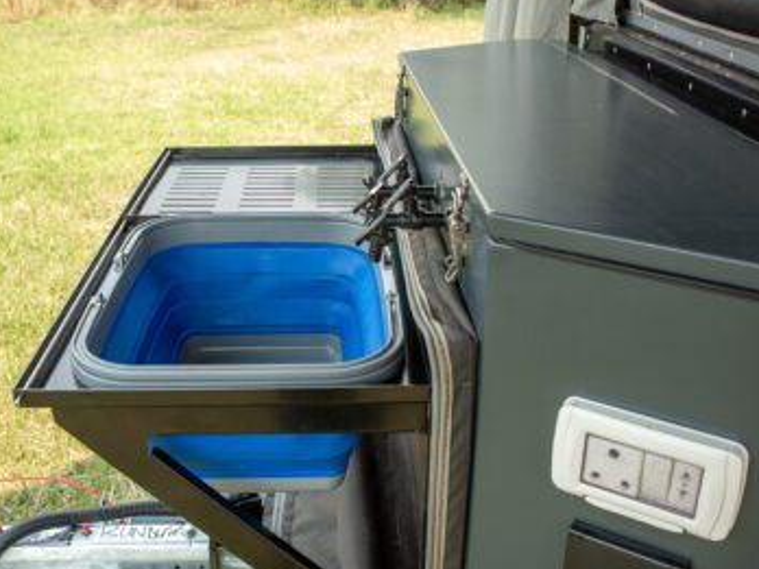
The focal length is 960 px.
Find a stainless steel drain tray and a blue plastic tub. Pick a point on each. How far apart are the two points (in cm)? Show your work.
Stainless steel drain tray: at (258, 186), depth ≈ 104.8 cm
Blue plastic tub: at (243, 334), depth ≈ 98.6 cm
Offset in the image plane ≈ 16.1 cm
Depth offset = 104.8 - 98.6 = 6.2 cm
Total distance = √(offset in the image plane² + depth offset²) = √(16.1² + 6.2²) = 17.3 cm
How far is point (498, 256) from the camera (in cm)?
60.7
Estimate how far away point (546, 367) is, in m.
0.609
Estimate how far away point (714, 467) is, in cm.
56.1
